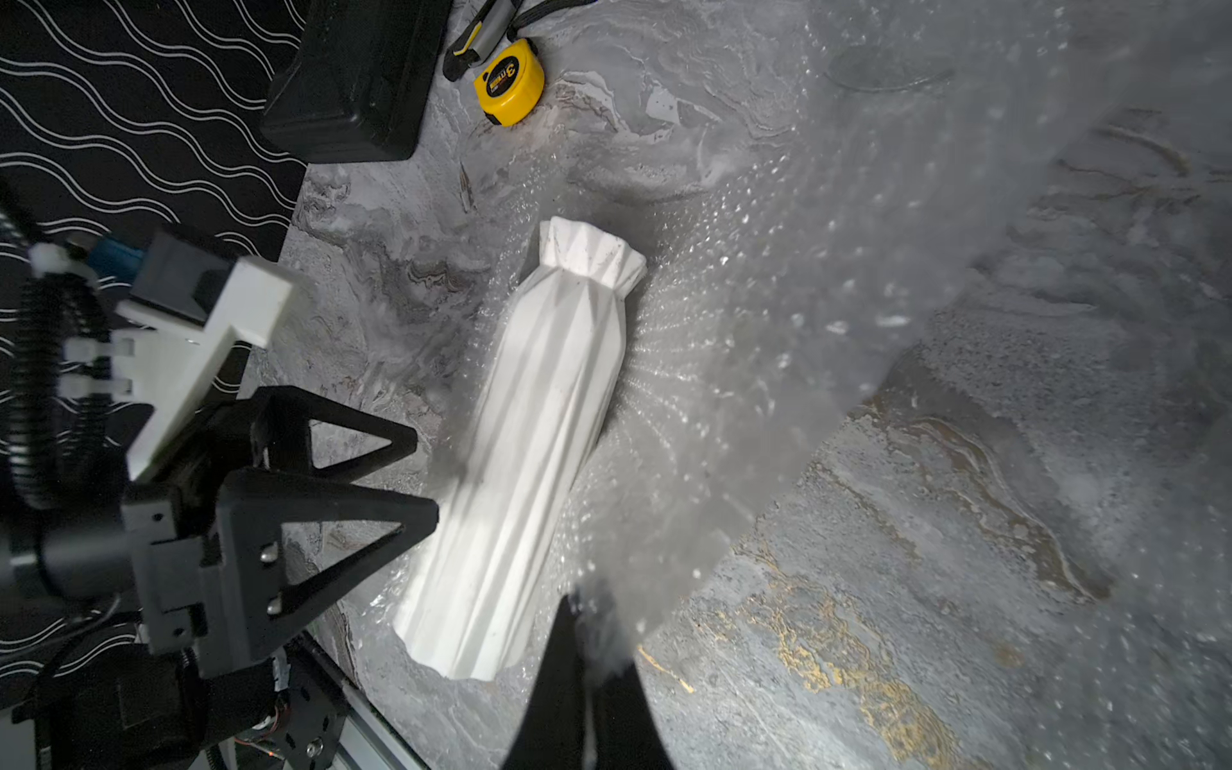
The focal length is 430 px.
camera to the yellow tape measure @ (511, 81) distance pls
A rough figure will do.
35 centimetres
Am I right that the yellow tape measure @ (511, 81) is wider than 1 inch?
yes
